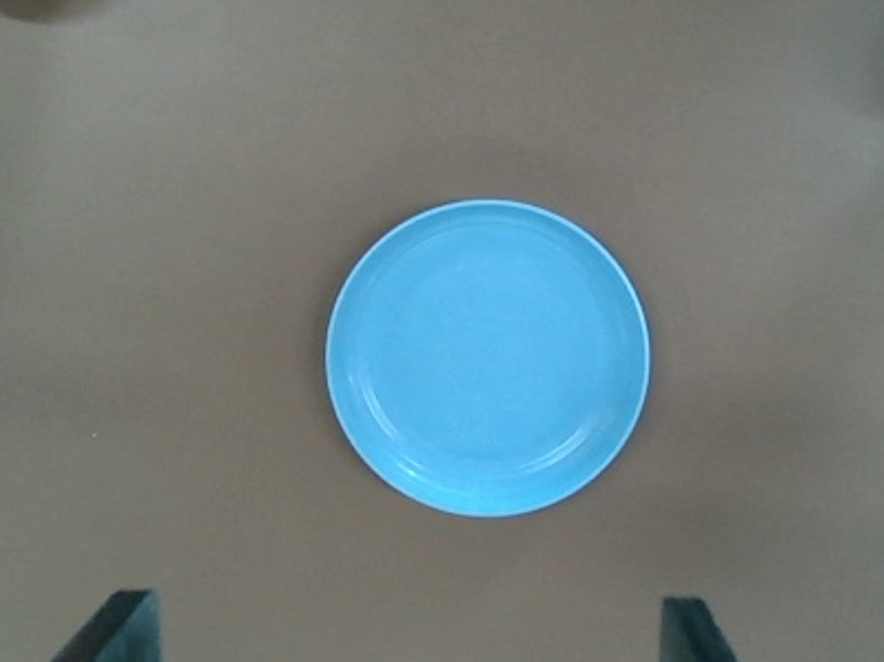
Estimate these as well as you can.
Is the blue plate @ column 491, row 335 small enough across to fit a 9 centimetres opening? Reply YES or NO. NO
Give the depth of the blue plate @ column 491, row 335 relative to the camera. 54.0 centimetres
